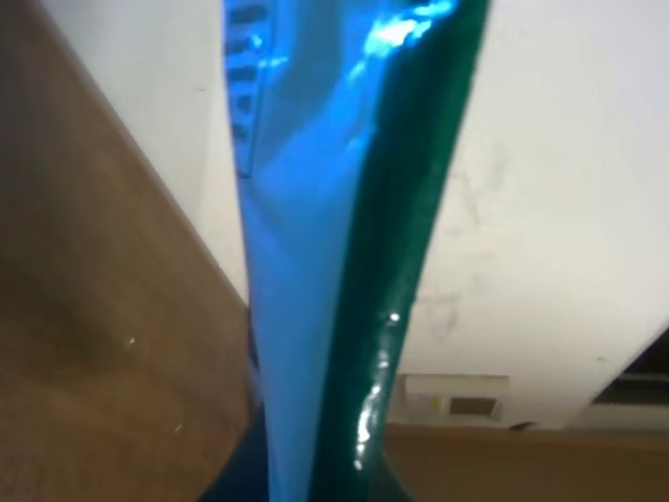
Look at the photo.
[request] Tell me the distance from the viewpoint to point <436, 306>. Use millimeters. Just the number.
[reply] 411
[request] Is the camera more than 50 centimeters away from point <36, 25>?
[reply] Nope.
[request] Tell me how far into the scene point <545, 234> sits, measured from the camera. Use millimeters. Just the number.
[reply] 314
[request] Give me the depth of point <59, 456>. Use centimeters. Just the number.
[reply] 20.0
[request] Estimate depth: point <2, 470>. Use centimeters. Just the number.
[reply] 17.0
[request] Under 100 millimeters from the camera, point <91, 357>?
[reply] Nope.
